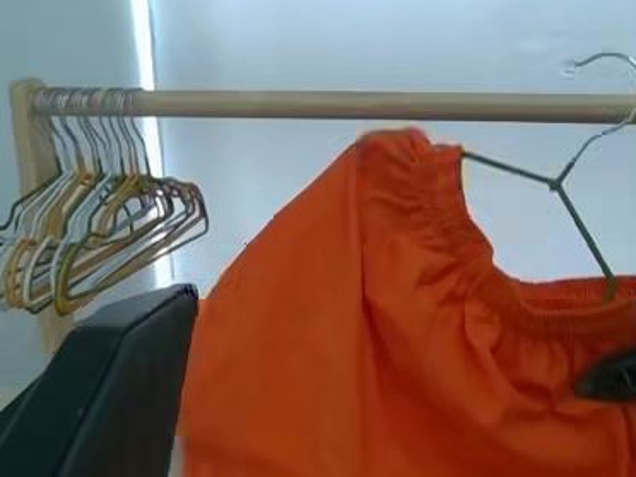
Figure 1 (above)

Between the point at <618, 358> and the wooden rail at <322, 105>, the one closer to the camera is the point at <618, 358>.
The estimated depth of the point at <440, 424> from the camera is 0.411 m.
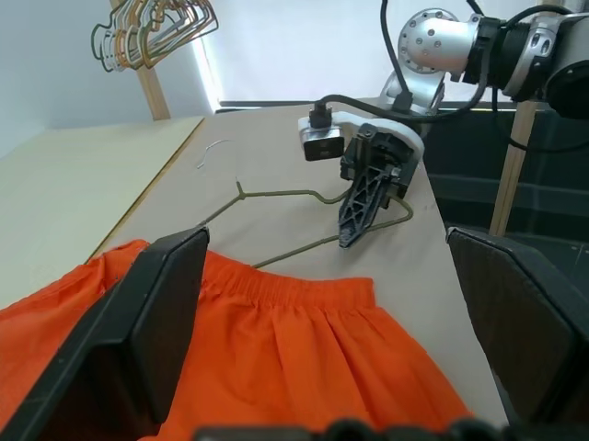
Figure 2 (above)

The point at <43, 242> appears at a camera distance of 0.444 m.
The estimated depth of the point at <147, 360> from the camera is 0.064 m.
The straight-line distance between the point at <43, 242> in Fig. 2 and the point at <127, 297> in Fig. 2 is 0.470 m.
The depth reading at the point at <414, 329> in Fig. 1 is 0.403 m.
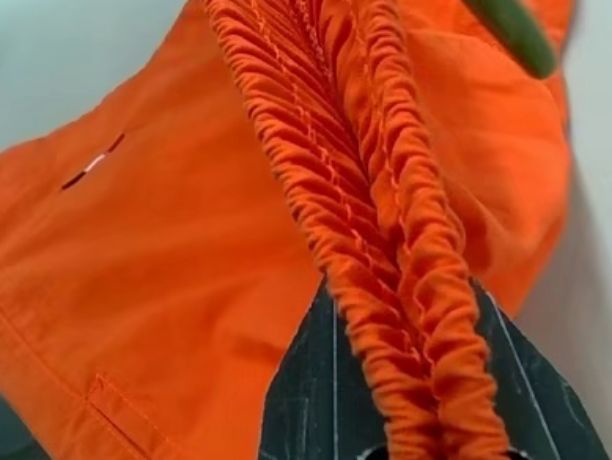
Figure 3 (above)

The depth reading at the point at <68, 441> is 0.184 m.
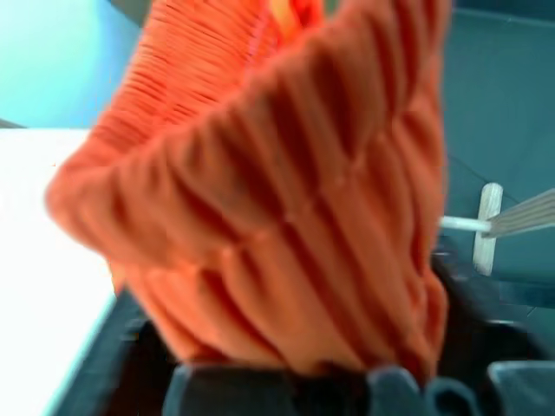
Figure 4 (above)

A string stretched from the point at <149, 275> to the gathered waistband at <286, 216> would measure 0.029 m.
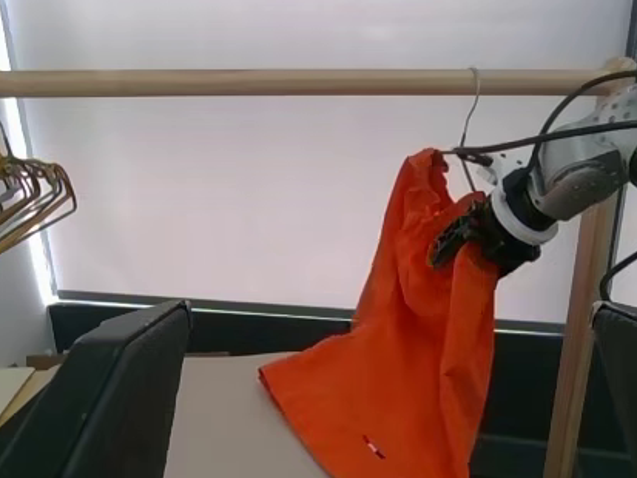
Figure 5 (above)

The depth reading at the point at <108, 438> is 0.068 m.
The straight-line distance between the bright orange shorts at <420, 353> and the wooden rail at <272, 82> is 0.323 m.
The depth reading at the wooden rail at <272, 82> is 0.653 m.
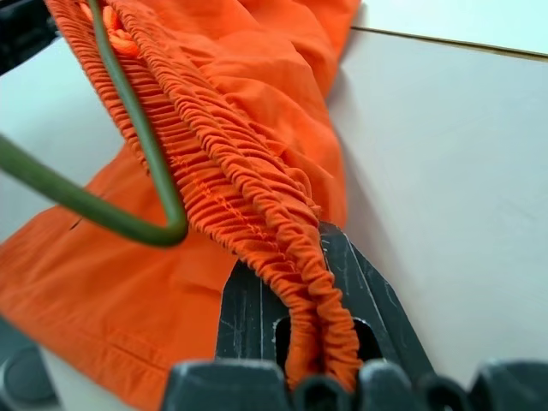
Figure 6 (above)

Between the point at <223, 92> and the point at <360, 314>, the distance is 0.090 m.
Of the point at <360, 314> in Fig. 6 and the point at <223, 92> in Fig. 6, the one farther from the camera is the point at <223, 92> in Fig. 6.
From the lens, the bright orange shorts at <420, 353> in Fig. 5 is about 0.605 m away.
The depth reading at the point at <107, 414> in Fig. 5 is 0.068 m.
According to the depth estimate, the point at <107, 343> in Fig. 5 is 0.078 m from the camera.
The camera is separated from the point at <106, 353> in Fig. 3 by 0.196 m.
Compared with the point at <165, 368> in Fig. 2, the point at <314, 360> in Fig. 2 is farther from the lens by 0.180 m.
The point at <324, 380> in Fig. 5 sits 0.612 m from the camera.
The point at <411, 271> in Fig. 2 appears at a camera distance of 0.322 m.
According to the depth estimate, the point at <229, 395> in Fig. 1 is 0.426 m from the camera.
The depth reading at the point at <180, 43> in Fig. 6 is 0.129 m.
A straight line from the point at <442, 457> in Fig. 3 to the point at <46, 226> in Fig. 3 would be 0.211 m long.
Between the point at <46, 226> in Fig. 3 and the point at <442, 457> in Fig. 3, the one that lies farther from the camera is the point at <46, 226> in Fig. 3.
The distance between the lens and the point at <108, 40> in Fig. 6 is 0.108 m.
